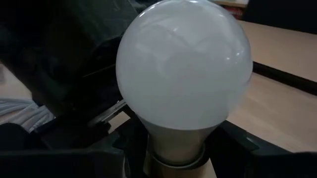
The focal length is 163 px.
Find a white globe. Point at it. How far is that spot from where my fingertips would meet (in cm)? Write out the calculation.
Where the fingertips would meet: pixel (175, 117), depth ≈ 10.9 cm
White globe: pixel (184, 64), depth ≈ 5.9 cm
Forward = object depth − fingertip depth = 5.9 − 10.9 = -5.0 cm
Right of the fingertips ≈ -0.2 cm
Down from the fingertips ≈ -2.8 cm
Straight-line distance = √(forward² + right² + down²) = √((-5.0)² + (-0.2)² + (-2.8)²) = 5.7 cm
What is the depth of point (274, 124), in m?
0.238
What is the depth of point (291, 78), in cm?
35.8
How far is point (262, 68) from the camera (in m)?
0.388
